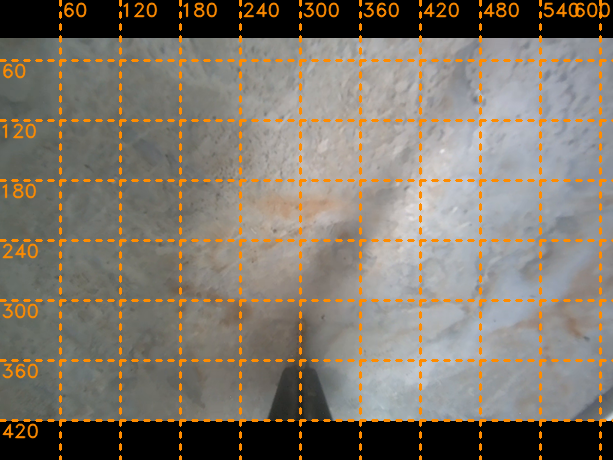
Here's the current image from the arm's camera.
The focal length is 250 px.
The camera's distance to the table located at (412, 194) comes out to 81 millimeters.
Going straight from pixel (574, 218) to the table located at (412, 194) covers 53 millimeters.
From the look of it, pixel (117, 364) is 92 millimeters from the camera.
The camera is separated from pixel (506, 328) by 93 millimeters.
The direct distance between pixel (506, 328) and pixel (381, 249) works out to 56 millimeters.
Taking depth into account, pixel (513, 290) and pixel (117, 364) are 150 millimeters apart.
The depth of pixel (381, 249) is 85 millimeters.
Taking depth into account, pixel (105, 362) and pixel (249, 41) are 118 millimeters apart.
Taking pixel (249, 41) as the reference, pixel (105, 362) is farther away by 21 millimeters.
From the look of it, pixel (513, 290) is 90 millimeters from the camera.
